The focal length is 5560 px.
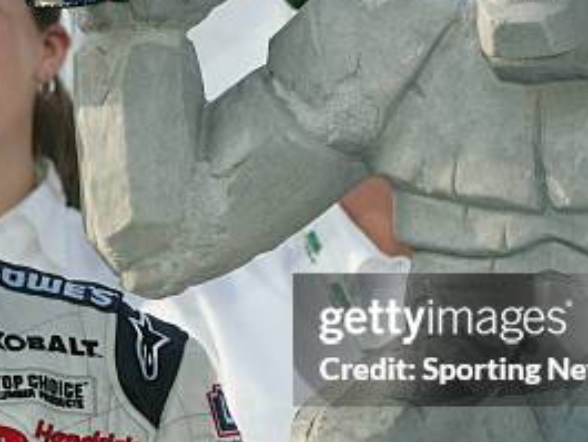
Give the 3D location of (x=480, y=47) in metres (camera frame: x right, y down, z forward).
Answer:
(0.21, -0.20, 6.36)

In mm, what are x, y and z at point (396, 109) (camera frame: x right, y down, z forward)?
(118, -128, 6422)

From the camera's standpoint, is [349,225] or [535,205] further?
[349,225]

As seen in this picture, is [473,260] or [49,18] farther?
[49,18]

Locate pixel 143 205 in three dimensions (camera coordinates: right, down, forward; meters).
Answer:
(-0.17, -0.02, 6.28)

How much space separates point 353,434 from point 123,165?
0.41 metres

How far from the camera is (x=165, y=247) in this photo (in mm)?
6350

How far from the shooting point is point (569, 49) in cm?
619

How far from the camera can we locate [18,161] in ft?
33.8

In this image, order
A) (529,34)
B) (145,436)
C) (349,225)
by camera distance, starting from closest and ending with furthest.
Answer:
(529,34) < (145,436) < (349,225)

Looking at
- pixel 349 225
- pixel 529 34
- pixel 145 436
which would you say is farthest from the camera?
pixel 349 225

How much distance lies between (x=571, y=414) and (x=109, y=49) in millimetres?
675

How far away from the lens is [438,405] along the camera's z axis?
20.9 feet

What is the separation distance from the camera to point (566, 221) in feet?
20.7

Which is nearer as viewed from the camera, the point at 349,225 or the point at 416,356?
the point at 416,356

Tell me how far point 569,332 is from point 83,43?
67cm

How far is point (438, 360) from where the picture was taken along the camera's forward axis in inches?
252

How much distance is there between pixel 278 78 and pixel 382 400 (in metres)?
0.40

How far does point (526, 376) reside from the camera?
251 inches

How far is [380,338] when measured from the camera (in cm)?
659

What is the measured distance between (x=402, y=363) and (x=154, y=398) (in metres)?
1.18

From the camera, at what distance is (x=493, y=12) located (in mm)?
6204

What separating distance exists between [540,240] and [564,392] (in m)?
0.19
